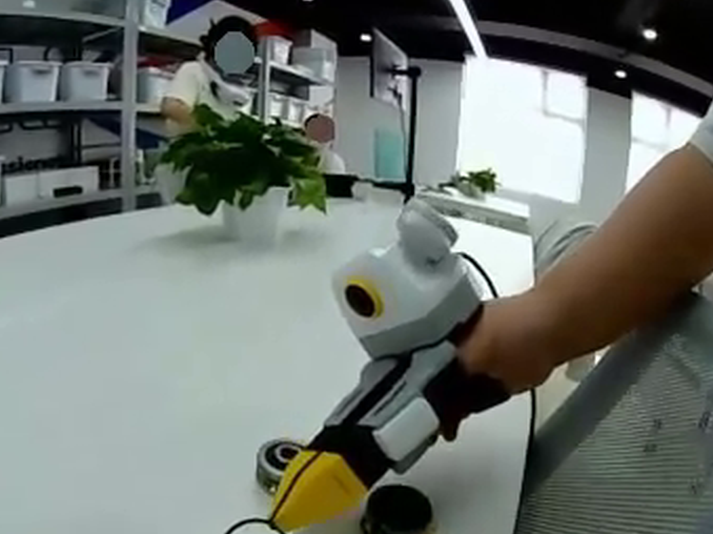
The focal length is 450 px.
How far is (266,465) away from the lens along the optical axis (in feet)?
0.835

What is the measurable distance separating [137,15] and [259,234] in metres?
2.195

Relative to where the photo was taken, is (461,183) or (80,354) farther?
(461,183)

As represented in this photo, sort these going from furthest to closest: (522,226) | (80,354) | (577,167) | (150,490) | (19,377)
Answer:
(577,167)
(522,226)
(80,354)
(19,377)
(150,490)

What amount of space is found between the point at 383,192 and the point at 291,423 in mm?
1989

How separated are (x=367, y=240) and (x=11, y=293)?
0.797 m

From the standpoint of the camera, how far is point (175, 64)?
2.999 metres

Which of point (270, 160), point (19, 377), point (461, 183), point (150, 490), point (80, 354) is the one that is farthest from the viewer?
point (461, 183)

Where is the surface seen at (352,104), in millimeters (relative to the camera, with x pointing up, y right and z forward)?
(2090, 33, 5481)

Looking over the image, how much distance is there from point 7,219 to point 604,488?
2.948 meters

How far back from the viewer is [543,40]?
13.461ft

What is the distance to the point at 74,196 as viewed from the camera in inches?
81.89

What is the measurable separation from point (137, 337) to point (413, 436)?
0.354 metres

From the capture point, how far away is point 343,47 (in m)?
5.368

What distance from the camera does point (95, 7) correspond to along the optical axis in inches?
87.39

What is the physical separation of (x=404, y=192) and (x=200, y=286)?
5.681 ft

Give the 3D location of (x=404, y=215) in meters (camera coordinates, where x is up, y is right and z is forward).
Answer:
(0.031, 0.029, 0.261)

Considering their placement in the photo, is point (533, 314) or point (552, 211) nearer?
point (533, 314)

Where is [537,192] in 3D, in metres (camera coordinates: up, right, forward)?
(0.947, 2.159, 4.958)

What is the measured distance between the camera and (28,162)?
7.264ft

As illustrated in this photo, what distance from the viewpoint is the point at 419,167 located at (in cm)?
543.6

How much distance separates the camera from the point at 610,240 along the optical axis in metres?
0.274

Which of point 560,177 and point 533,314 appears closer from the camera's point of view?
point 533,314
